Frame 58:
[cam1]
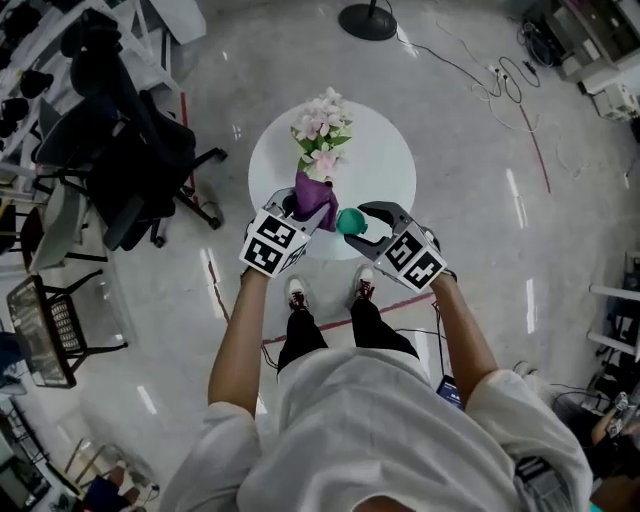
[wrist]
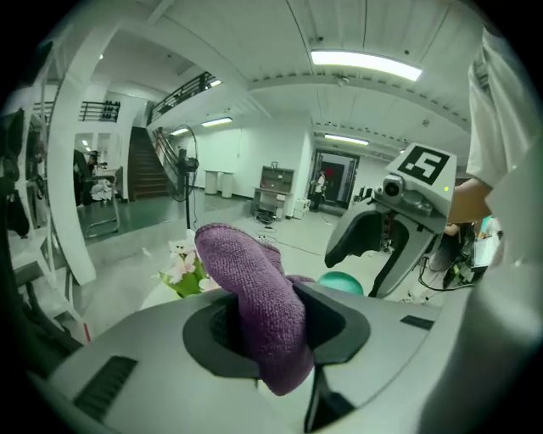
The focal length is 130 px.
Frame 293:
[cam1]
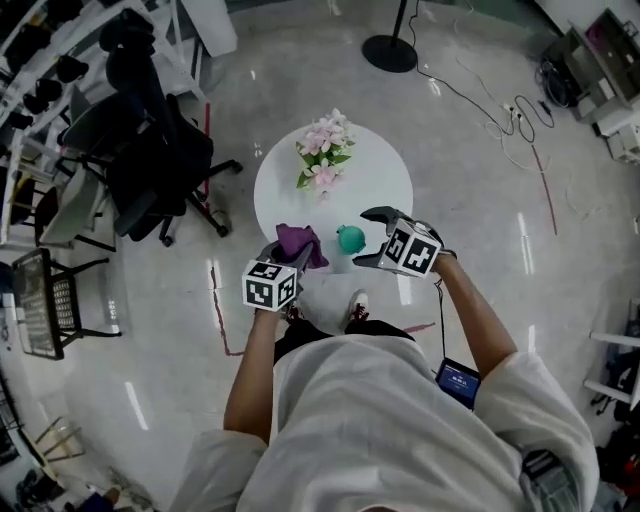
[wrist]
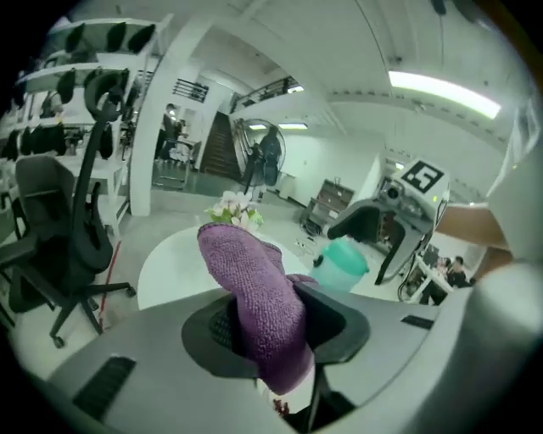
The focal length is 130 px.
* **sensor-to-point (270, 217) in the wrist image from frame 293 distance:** 2.8 m.
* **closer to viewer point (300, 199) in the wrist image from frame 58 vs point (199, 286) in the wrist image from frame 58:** Point (199, 286) in the wrist image from frame 58.
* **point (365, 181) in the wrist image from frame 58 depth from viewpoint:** 4.3 m.
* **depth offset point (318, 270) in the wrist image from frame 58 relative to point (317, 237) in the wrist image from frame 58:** -1.0 m.
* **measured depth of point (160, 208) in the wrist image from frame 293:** 1.4 m.
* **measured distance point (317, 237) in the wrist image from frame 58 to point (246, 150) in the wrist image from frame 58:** 3.1 m.
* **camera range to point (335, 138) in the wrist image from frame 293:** 3.1 m.
